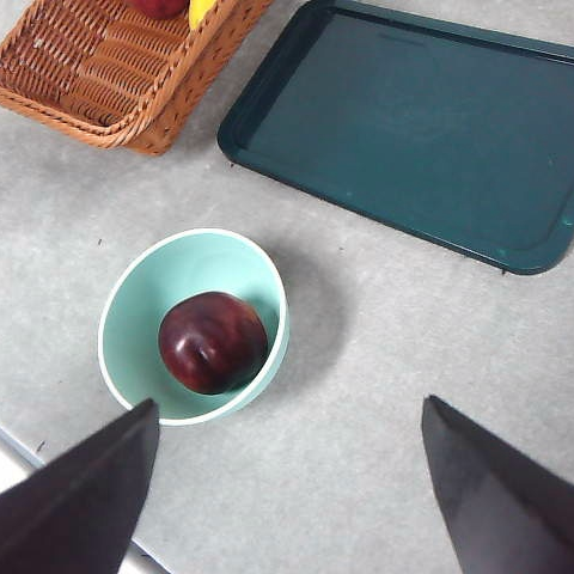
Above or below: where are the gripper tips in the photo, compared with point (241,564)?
Above.
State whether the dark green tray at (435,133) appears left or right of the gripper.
Right.
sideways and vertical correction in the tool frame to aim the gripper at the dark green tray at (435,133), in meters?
Right by 0.101 meters; up by 0.035 meters.
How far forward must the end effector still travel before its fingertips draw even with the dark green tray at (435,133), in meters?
~0.281 meters.
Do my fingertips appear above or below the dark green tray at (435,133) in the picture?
Below.
